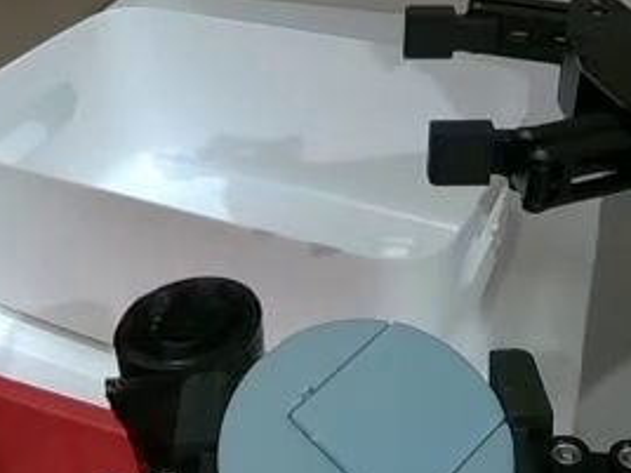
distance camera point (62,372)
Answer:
Looks like 0.506m.
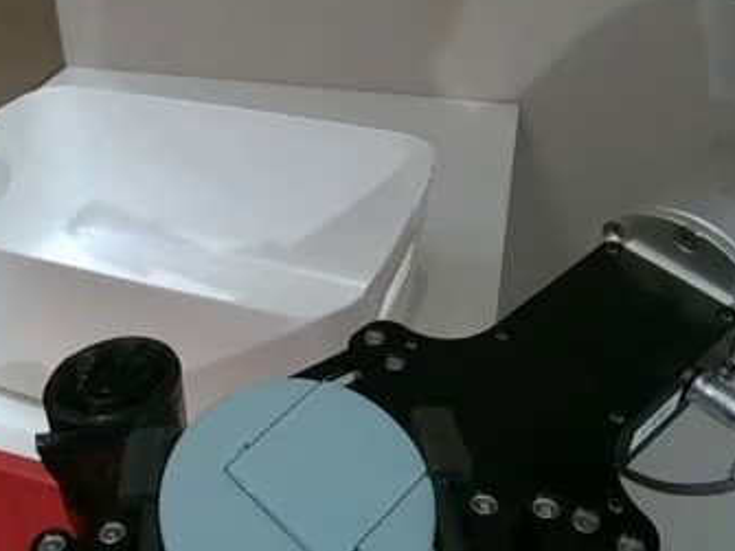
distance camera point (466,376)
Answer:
Looks like 0.231m.
